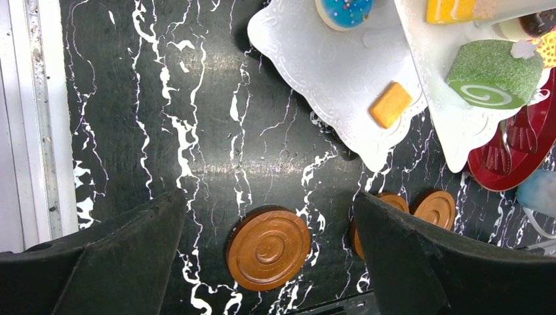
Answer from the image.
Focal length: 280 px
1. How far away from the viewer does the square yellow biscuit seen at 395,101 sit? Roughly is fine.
Its depth is about 0.37 metres.
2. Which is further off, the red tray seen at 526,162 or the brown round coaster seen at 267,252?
The red tray is deeper.
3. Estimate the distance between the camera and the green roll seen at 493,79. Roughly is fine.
That's 0.20 metres.
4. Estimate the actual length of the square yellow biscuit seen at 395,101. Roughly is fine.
0.06 metres, roughly.
